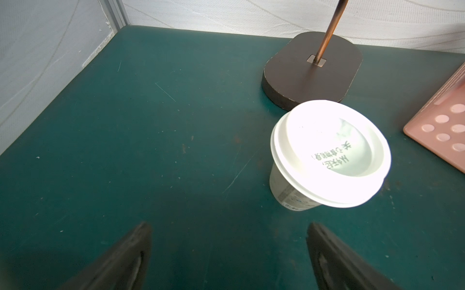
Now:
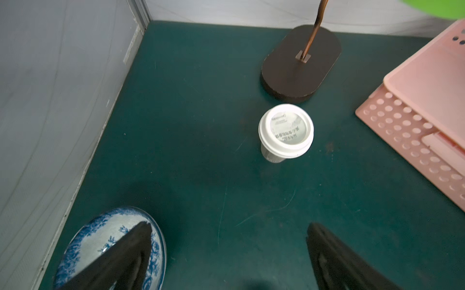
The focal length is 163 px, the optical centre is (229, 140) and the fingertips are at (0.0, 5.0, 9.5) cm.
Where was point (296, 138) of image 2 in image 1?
[349, 164]
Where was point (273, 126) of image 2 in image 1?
[300, 139]
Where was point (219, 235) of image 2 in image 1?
out of view
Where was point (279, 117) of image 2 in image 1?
[310, 119]
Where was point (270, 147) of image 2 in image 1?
[297, 179]
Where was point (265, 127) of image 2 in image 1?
[286, 139]
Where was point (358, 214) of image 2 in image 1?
out of view
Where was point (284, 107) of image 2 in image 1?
[317, 102]
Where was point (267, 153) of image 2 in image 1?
[286, 192]
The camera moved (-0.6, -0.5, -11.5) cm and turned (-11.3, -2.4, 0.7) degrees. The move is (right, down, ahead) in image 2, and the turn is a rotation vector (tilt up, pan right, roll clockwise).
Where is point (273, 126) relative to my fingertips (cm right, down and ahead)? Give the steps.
Same point in image 1: (300, 139)
Lens distortion: small
With the camera's turn undone = (300, 139) rotated by (11.3, 2.4, -0.7) degrees = (310, 105)
Disparity in x = 310 - 273 = 37 px
Pixels from centre = 310 - 229 = 81 px
Depth = (focal length · move right - pixels from centre · move ahead) / disparity = (163 · (-0.6) - 81 · (-11.5)) / 37 = (-97.8 - (-931.5)) / 37 = 833.7 / 37 = 22.5 cm
Right of the camera ≈ 6.0 cm
Down from the camera ≈ -1.7 cm
Offset = (right, down, depth) - fingertips = (6.0, -1.7, 22.5) - (0.0, 5.0, 9.5) = (6.0, -6.7, 13.0) cm
Between the fingers? no
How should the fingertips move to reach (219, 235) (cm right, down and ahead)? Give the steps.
Same point in image 1: out of view, so can't triangulate
Estimated depth ≈ 23.3 cm
Right of the camera ≈ -1.5 cm
Down from the camera ≈ 12.8 cm
Offset = (right, down, depth) - fingertips = (-1.5, 12.8, 23.3) - (0.0, 5.0, 9.5) = (-1.5, 7.8, 13.8) cm
Between the fingers? no
